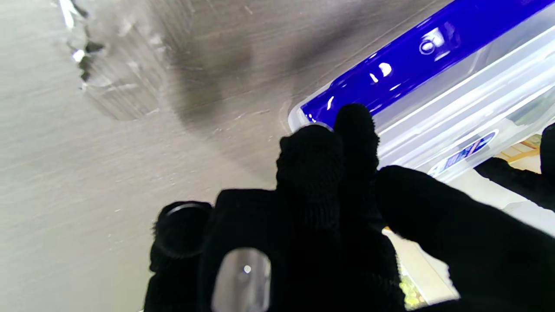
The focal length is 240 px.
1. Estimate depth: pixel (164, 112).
About 129 millimeters
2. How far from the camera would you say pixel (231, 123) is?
About 157 millimeters
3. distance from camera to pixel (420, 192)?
About 75 millimeters
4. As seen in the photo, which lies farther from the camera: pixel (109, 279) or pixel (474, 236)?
Pixel (109, 279)
